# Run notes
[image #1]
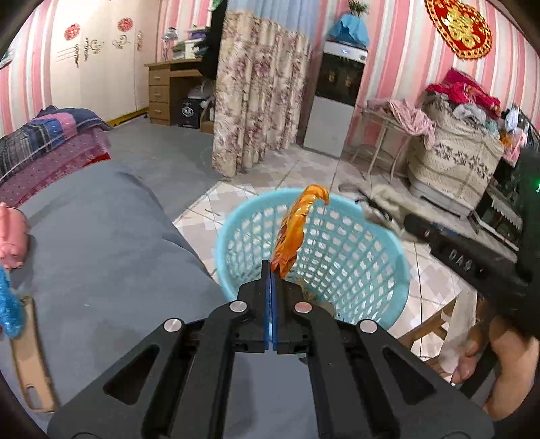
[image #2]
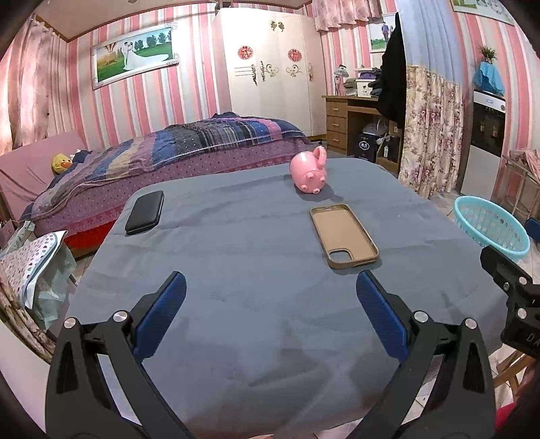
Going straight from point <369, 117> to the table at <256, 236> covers 2.522 m.
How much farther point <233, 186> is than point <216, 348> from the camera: 0.314 m.
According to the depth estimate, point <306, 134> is 3.023 m from the camera.
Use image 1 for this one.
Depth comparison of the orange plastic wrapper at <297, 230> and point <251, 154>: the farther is point <251, 154>.
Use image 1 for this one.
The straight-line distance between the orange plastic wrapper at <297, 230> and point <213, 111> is 2.027 m.
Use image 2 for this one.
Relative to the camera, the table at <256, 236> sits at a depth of 0.332 m.
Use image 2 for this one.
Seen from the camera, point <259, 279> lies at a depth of 0.256 m.
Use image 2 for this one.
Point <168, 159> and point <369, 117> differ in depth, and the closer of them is point <168, 159>.
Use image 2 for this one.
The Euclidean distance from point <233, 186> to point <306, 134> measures 2.863 m.
